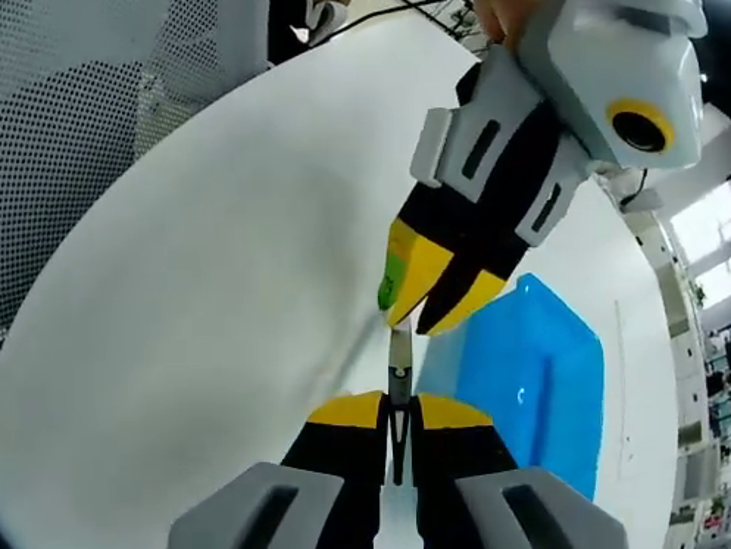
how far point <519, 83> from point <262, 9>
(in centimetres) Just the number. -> 21.4
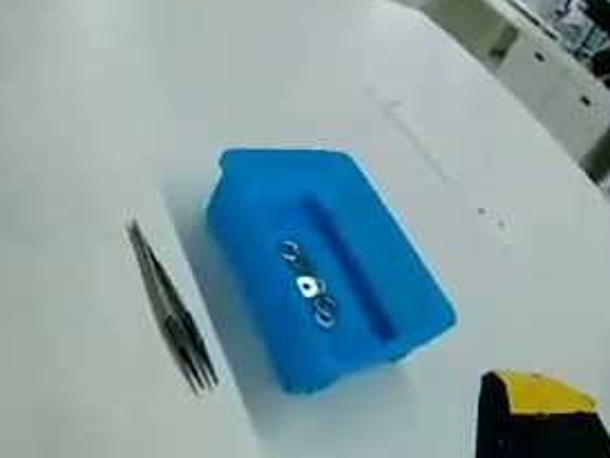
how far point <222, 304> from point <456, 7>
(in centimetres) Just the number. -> 319.9
